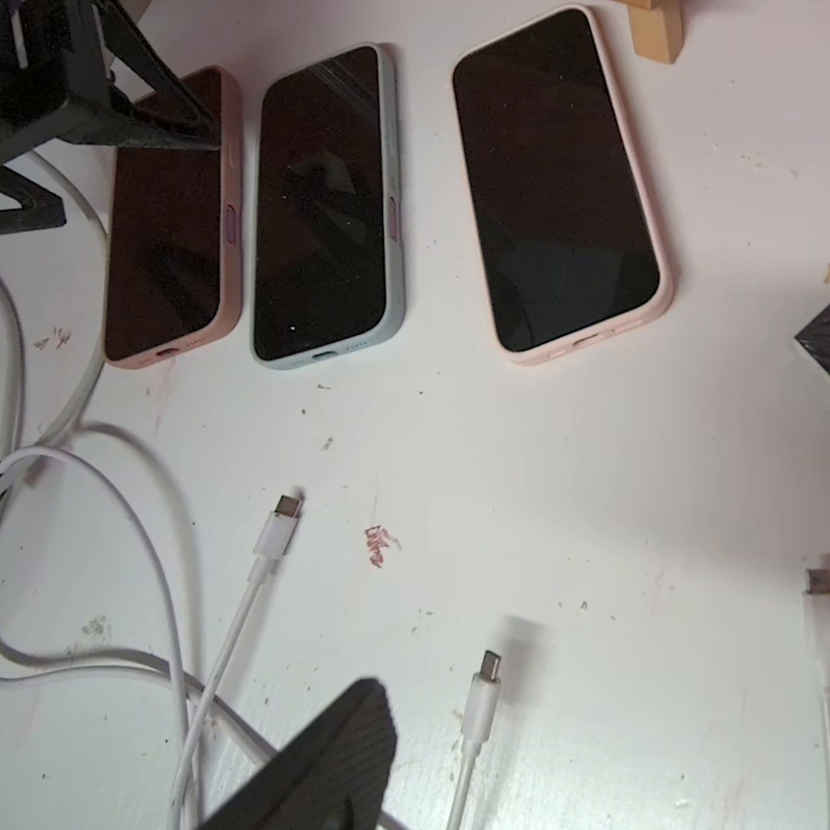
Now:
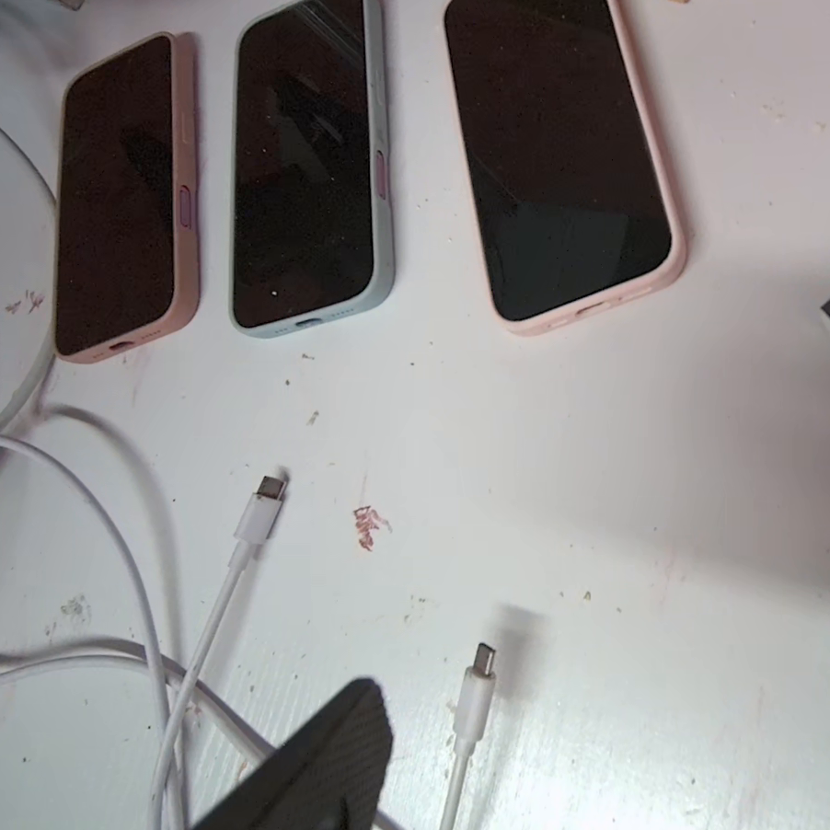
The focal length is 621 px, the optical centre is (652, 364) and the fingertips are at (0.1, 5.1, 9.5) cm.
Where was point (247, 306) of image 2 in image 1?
[266, 340]
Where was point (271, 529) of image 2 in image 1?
[288, 545]
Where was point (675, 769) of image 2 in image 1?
[666, 766]
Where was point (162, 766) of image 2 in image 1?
[180, 779]
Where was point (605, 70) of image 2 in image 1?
[598, 123]
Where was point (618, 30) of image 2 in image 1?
[611, 88]
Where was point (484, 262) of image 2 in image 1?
[488, 298]
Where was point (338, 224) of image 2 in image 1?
[352, 265]
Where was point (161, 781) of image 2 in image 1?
[179, 793]
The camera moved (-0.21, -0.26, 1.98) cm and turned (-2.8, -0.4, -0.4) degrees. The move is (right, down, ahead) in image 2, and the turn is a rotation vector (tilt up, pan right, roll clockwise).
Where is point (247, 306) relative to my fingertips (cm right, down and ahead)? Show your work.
Match in image 1: (266, 340)
Lens distortion: small
Corrected for the turn = (266, 340) rotated by (2.8, 0.4, 0.4) degrees = (271, 307)
Parallax in x = 271 - 247 = 24 px
Pixels from centre = 271 - 652 = -381 px
Depth = (focal length · move right - pixels from centre · move ahead) / parallax = (621 · (-0.21) - (-381) · 1.98) / 24 = (-130.41 - (-754.38)) / 24 = 623.97 / 24 = 26.0 cm
Right of the camera = (x - centre x) · depth / focal length = (247 - 652) · 26.0 / 621 = -17.0 cm
Down from the camera = (y - centre y) · depth / focal length = (306 - 364) · 26.0 / 621 = -2.4 cm
Offset = (right, down, depth) - fingertips = (-17.0, -2.4, 26.0) - (0.1, 5.1, 9.5) = (-17.1, -7.5, 16.5) cm
If I closed now, would that point be between the fingertips? no
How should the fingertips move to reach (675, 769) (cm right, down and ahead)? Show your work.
Match in image 1: (666, 766)
Lens distortion: small
Corrected for the turn = (666, 766) rotated by (2.8, 0.4, 0.4) degrees = (667, 724)
Parallax in y = 724 - 769 = -45 px
Pixels from centre = 724 - 364 = 360 px
Depth = (focal length · move down - pixels from centre · move ahead) / parallax = (621 · (-0.26) - 360 · 1.98) / (-45) = (-161.46 - 712.8) / (-45) = -874.26 / (-45) = 19.4 cm
Right of the camera ≈ 0.7 cm
Down from the camera ≈ 11.8 cm
Offset = (right, down, depth) - fingertips = (0.7, 11.8, 19.4) - (0.1, 5.1, 9.5) = (0.6, 6.7, 9.9) cm
If I closed now, would that point be between the fingertips? no
